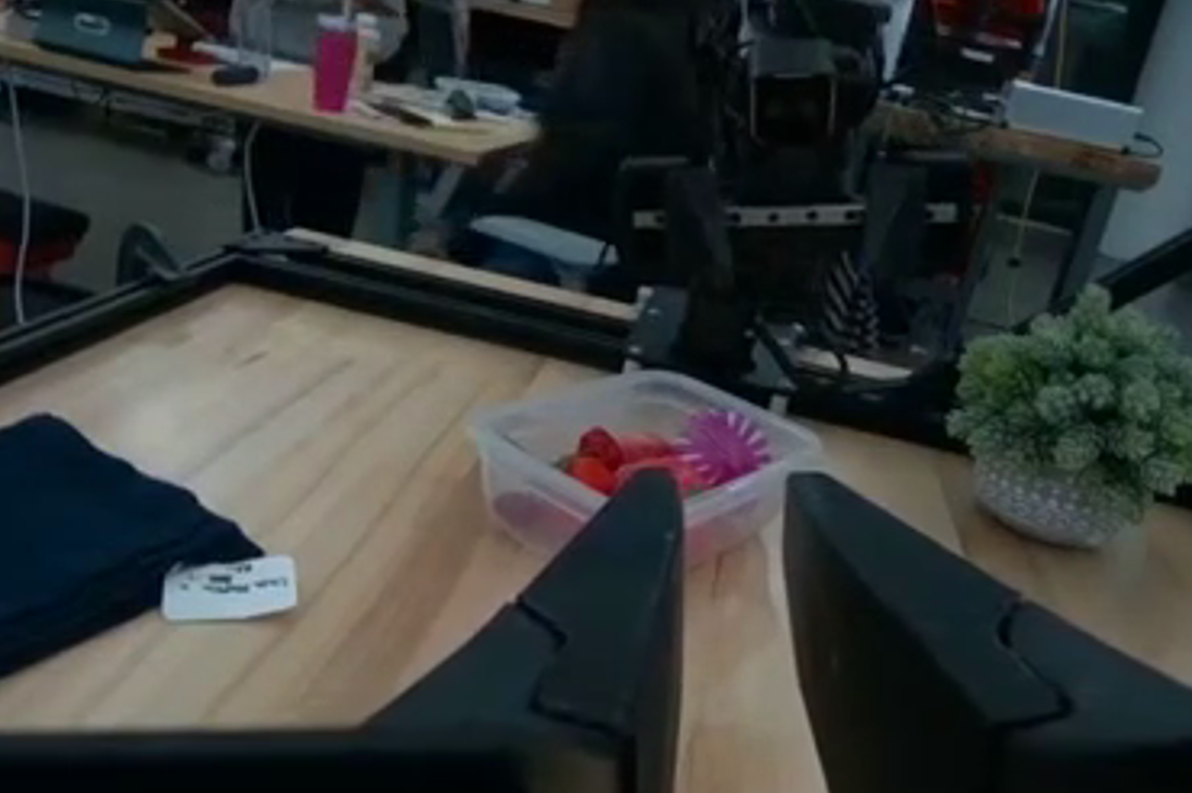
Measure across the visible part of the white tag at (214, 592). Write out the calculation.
Actual size ≈ 5.1 cm
Opposite edges: (161, 599), (295, 583)
Apparent size = √((295 - 161)² + (599 - 583)²) = 135 px
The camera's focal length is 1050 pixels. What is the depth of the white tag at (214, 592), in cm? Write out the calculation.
Depth = focal length × actual size / apparent size = 1050 × 5.1 / 135 = 39.7 cm
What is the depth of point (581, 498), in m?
0.460
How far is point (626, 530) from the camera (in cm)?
8.9
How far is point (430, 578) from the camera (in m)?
0.465
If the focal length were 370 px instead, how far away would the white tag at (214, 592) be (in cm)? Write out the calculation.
Depth = focal length × actual size / apparent size = 370 × 5.1 / 135 = 14.0 cm
